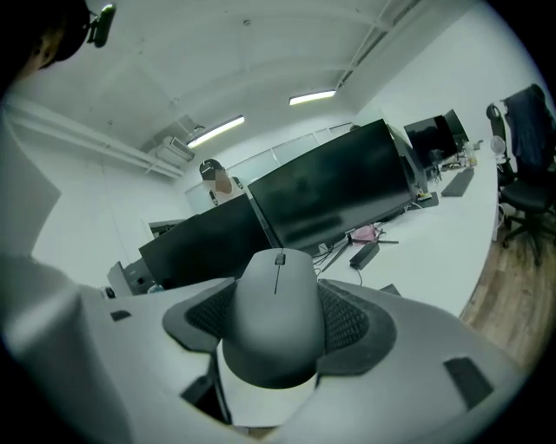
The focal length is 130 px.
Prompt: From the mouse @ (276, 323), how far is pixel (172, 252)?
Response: 0.572 m

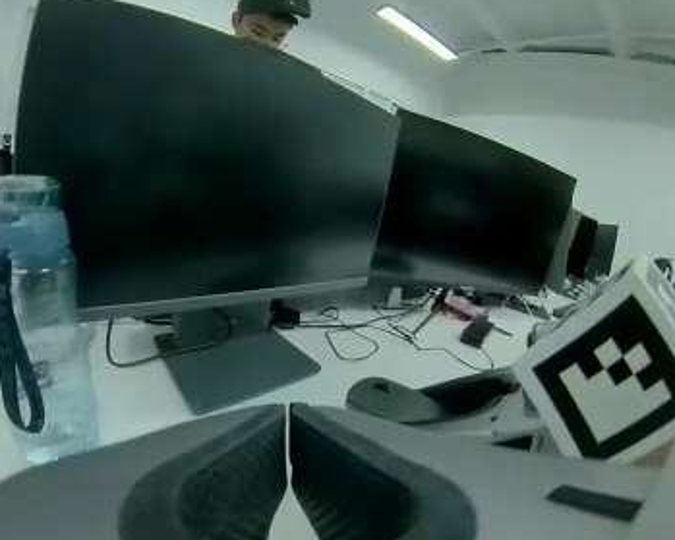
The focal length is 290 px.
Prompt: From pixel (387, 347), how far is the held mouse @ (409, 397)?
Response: 0.364 m

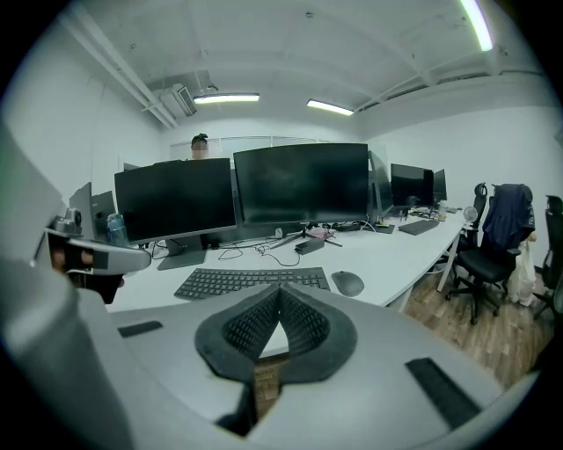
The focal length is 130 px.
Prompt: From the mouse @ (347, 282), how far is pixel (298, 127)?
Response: 3.606 m

